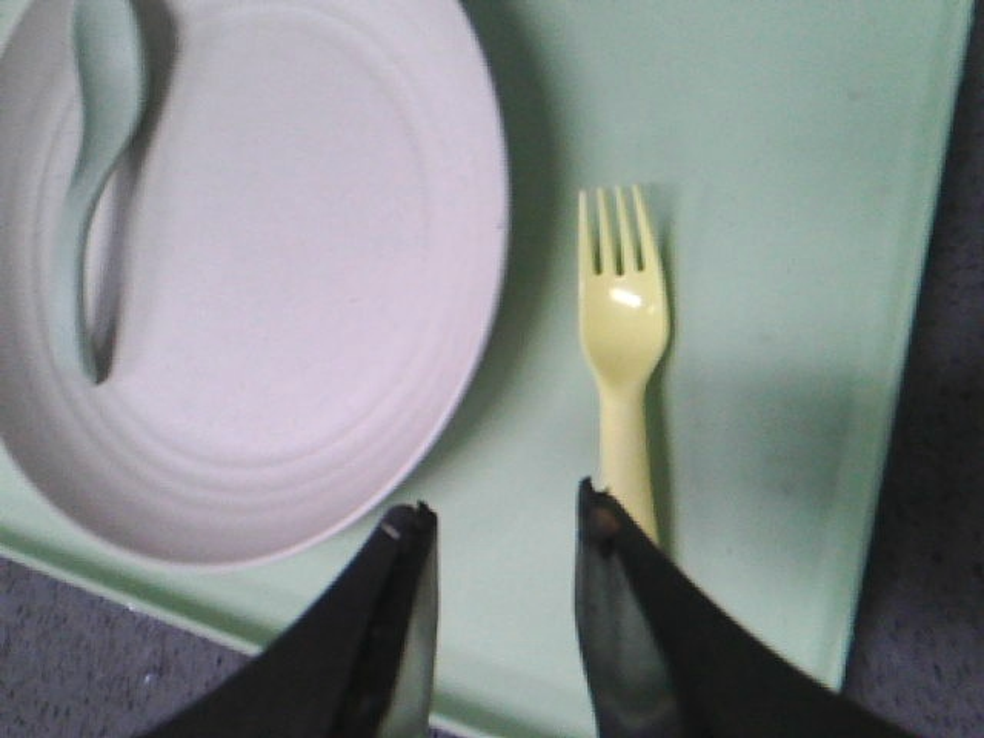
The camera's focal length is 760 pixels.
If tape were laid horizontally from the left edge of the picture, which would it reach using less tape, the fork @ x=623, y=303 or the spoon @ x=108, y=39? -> the spoon
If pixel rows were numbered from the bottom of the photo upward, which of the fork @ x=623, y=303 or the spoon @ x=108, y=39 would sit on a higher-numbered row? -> the spoon
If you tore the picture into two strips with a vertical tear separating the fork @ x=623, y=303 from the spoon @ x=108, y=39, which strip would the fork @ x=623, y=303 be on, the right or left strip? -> right
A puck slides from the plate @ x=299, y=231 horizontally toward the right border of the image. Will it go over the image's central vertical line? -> yes
